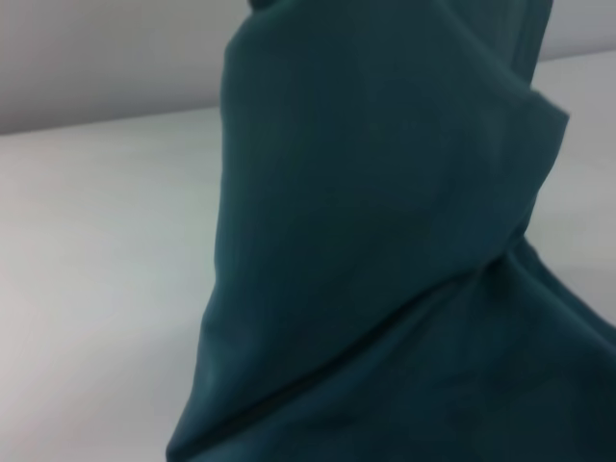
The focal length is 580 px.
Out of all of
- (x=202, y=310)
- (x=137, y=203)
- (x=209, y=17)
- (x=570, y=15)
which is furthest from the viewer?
(x=570, y=15)

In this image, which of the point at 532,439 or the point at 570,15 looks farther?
the point at 570,15

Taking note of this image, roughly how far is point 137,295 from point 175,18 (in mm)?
409

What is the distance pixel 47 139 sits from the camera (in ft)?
1.97

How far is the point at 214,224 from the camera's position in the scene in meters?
0.43

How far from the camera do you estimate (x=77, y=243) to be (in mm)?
413

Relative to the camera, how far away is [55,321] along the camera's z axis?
1.099ft

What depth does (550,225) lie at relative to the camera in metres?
0.41

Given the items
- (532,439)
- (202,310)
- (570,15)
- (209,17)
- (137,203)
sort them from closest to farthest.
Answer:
(532,439) → (202,310) → (137,203) → (209,17) → (570,15)

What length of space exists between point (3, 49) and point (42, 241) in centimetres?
30.0

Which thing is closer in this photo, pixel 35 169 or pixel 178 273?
pixel 178 273

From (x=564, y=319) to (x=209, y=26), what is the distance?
0.52 m

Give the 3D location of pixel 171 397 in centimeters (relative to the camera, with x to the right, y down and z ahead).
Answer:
(-6.8, 7.8, 28.0)

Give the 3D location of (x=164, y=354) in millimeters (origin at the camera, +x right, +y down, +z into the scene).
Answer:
(-78, 63, 307)

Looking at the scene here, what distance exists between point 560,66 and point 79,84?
60.6 centimetres

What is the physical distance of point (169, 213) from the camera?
45.0 centimetres

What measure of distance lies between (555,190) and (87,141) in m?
0.44

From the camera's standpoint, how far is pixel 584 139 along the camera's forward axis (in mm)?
556

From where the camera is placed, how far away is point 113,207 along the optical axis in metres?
0.46

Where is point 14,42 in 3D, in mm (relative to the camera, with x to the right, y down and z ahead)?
(-309, -197, 608)

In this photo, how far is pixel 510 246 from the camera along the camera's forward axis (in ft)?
1.23

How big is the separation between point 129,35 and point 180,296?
1.336 ft

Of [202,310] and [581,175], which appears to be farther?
[581,175]
